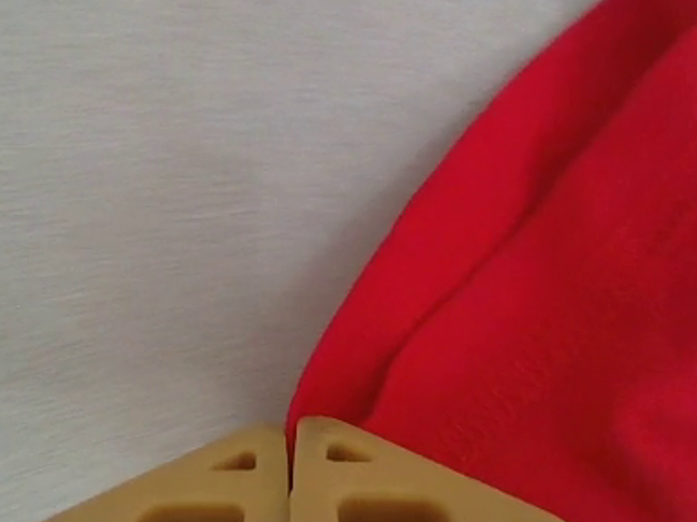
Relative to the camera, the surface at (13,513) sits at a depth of 10.4 centimeters.
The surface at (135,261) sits 10.6 centimeters from the camera.
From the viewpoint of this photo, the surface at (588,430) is 12.2 centimeters away.
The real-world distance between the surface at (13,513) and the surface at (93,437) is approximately 1.6 centimeters.
